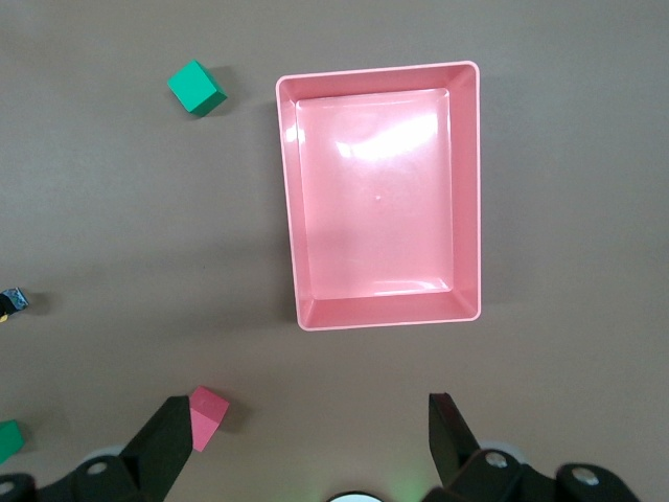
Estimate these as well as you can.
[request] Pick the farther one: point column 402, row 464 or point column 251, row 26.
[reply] point column 402, row 464
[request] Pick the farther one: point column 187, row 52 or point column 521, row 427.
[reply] point column 521, row 427
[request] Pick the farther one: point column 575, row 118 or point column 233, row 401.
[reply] point column 233, row 401
